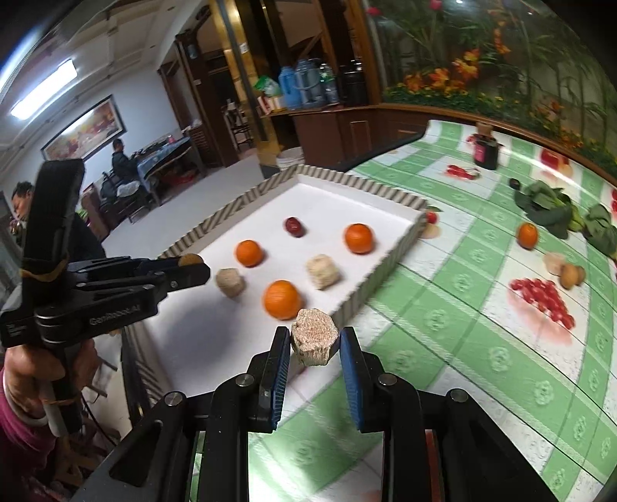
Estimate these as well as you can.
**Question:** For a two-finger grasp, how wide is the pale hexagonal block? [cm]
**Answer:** Roughly 2.3 cm

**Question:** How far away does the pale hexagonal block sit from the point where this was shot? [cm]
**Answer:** Roughly 11.3 cm

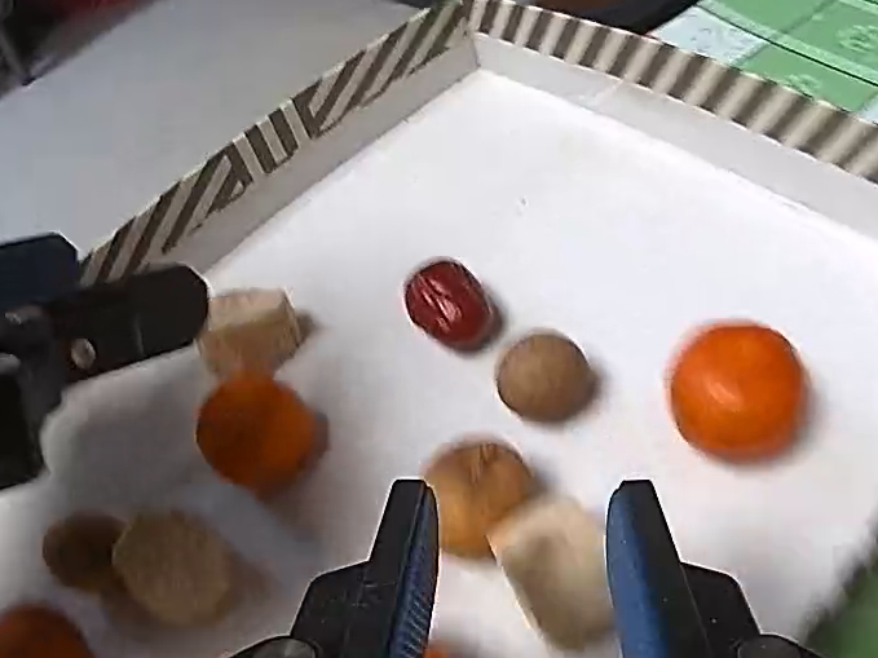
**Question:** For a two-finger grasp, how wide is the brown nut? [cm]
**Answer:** Roughly 2.3 cm

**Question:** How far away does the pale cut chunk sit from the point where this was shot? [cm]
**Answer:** Roughly 14.8 cm

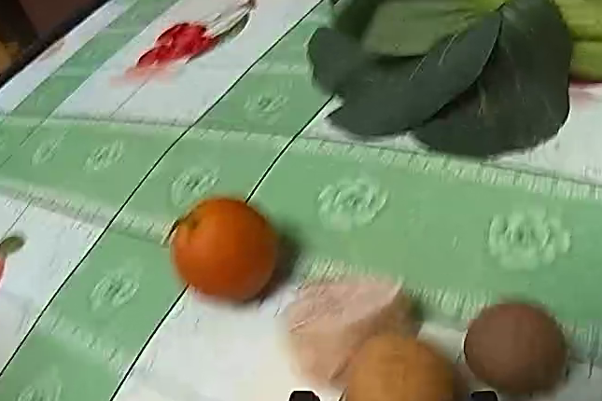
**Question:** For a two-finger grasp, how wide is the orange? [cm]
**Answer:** Roughly 3.1 cm

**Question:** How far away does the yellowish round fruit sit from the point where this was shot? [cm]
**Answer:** Roughly 11.5 cm

